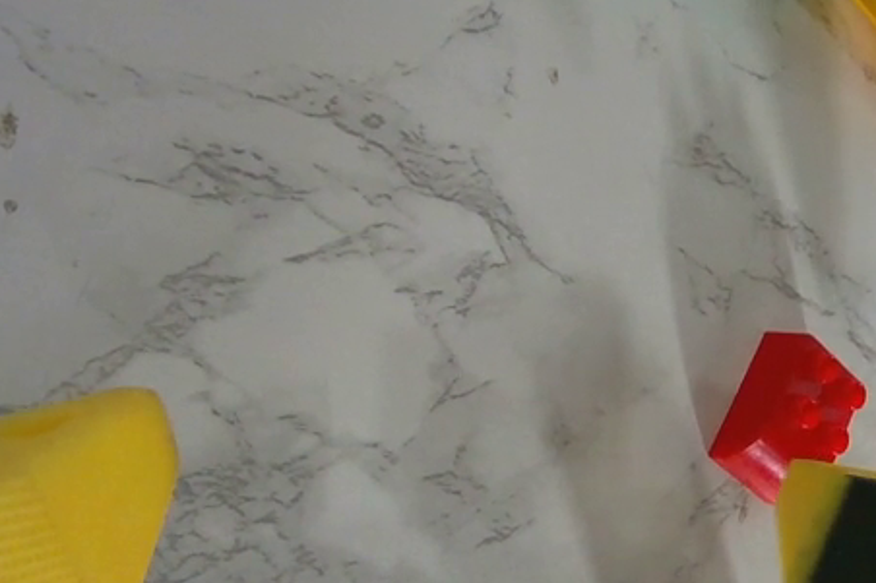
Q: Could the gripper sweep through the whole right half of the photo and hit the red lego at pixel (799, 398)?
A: yes
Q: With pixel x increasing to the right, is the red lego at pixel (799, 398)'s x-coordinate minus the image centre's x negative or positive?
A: positive
